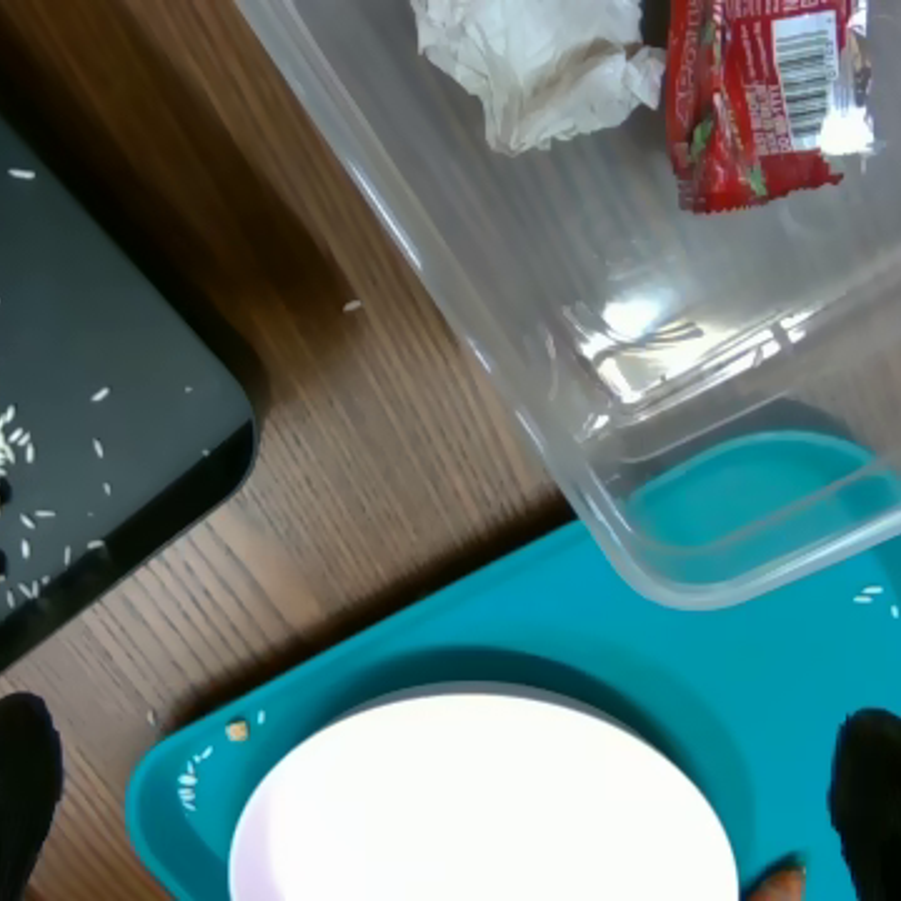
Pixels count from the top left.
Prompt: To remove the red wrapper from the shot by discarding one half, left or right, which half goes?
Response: right

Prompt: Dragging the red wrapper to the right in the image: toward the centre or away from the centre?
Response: away from the centre

